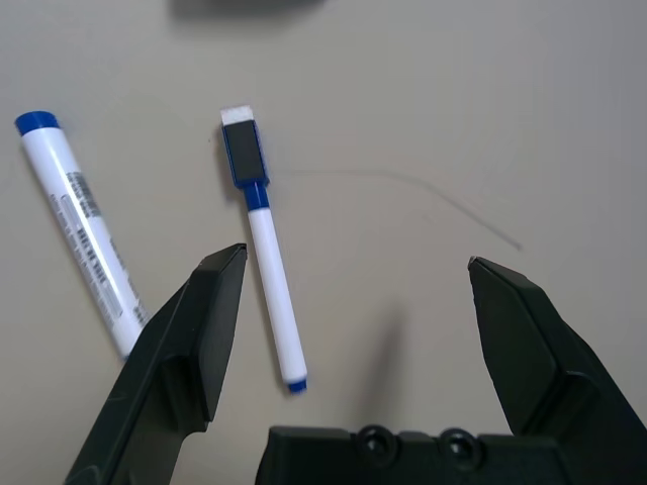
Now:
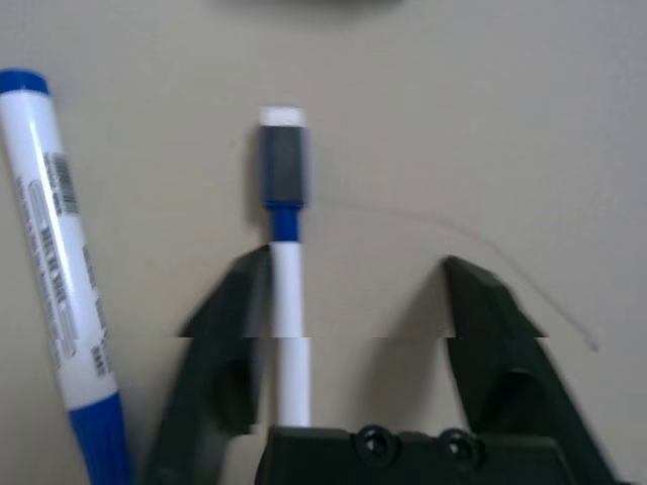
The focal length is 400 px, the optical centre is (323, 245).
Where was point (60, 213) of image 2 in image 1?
[88, 216]
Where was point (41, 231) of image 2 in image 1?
[77, 232]
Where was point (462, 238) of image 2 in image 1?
[397, 182]
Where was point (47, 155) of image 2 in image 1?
[69, 174]
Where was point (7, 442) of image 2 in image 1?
[82, 397]
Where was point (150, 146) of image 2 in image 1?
[143, 154]
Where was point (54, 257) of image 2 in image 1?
[90, 249]
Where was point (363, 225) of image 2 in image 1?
[319, 186]
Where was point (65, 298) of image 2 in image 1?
[105, 279]
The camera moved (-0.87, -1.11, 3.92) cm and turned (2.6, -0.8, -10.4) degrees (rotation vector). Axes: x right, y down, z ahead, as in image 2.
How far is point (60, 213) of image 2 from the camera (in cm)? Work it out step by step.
In image 1: (88, 216)
Lens distortion: small
Without the rotation = (88, 216) rotated by (-2.6, 0.8, 10.4) degrees = (104, 193)
Parallax in x = 104 - 60 = 44 px
Pixels from centre = 104 - 323 = -219 px
Depth = (focal length × move right - pixels from centre × move ahead) / parallax = (400 × (-0.87) - (-219) × 3.92) / 44 = (-348 - (-858.48)) / 44 = 510.48 / 44 = 11.6 cm
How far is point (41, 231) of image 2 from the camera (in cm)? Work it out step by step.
In image 1: (77, 232)
Lens distortion: small
Without the rotation = (77, 232) rotated by (-2.6, 0.8, 10.4) degrees = (90, 207)
Parallax in x = 90 - 41 = 49 px
Pixels from centre = 90 - 323 = -233 px
Depth = (focal length × move right - pixels from centre × move ahead) / parallax = (400 × (-0.87) - (-233) × 3.92) / 49 = (-348 - (-913.36)) / 49 = 565.36 / 49 = 11.5 cm
